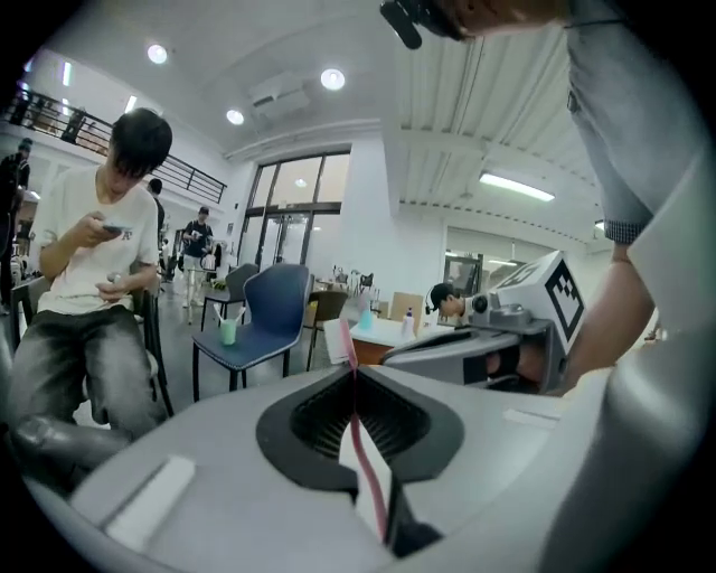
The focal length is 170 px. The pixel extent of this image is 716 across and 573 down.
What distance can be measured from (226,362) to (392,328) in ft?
3.400

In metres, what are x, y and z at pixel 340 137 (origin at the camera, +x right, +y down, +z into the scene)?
(-0.398, -4.226, 3.945)

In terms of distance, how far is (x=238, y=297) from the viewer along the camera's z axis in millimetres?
1504

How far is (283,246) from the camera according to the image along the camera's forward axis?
455.8cm

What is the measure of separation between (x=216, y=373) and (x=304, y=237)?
3.896 metres

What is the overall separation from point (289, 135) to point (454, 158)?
15.495ft

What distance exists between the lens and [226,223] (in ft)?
15.102

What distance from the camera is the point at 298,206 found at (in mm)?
4396

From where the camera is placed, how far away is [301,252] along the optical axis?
4.430 metres

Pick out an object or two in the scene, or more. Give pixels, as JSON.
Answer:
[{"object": "pink toothbrush", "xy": [368, 471]}]

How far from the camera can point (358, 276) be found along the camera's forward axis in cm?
317.9

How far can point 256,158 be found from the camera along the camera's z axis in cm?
446.8

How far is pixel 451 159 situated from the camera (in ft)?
6.075

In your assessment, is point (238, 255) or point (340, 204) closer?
point (340, 204)

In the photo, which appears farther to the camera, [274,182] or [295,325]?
[274,182]

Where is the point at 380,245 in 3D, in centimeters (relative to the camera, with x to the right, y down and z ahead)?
(59.0, -85.9, 370.1)

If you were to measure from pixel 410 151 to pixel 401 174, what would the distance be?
0.353 metres

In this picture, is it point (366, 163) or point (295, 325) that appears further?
point (366, 163)
